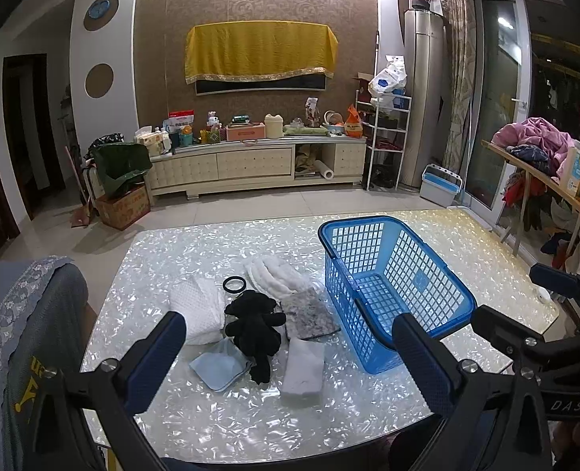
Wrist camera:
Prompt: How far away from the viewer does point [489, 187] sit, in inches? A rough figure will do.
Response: 66 inches

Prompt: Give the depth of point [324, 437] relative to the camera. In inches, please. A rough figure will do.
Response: 9 inches

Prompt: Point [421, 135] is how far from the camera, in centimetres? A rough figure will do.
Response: 174 centimetres

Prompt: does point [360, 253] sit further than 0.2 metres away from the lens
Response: yes

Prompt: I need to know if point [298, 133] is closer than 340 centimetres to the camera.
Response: yes

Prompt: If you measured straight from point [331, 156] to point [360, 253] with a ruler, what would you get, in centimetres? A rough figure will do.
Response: 159 centimetres

